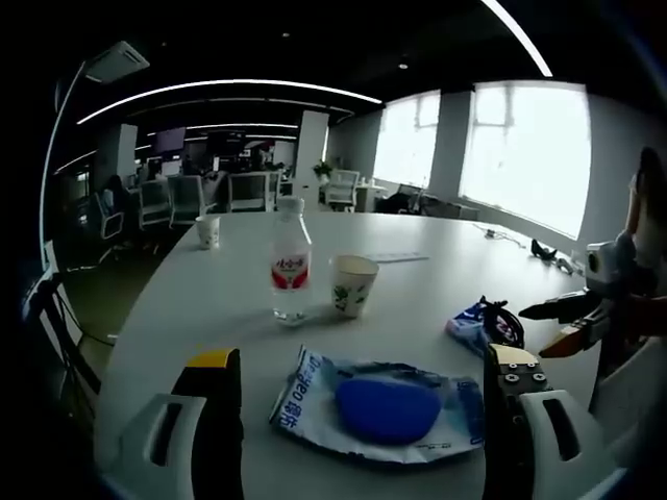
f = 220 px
the surface at [529, 242] / the surface at [450, 148] distance: 2.03 m.
the surface at [393, 218] camera depth: 1.12 m.
the surface at [369, 107] compared to the surface at [453, 259], nearer: The surface at [453, 259].
the surface at [509, 314] depth estimate: 0.33 m.
